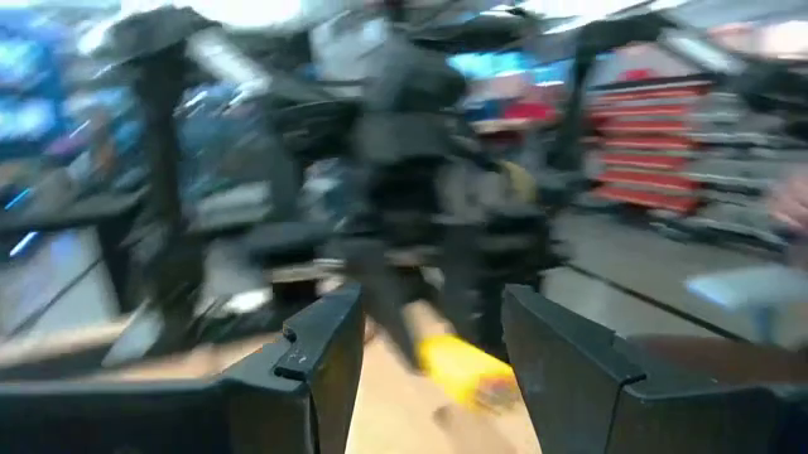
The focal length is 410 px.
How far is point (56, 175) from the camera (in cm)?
97.3
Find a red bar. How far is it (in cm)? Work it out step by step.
Position in the image: (679, 203)
Endpoints: (593, 192), (696, 206)
Size in pixels = sqrt((696 - 593)^2 + (206 - 192)^2) = 104 px
Actual size: about 87.8 cm
Distance = focal length * actual size / size in pixels = 410 * 87.8 / 104 = 346.1 cm
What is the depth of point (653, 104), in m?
3.288
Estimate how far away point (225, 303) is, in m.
0.643
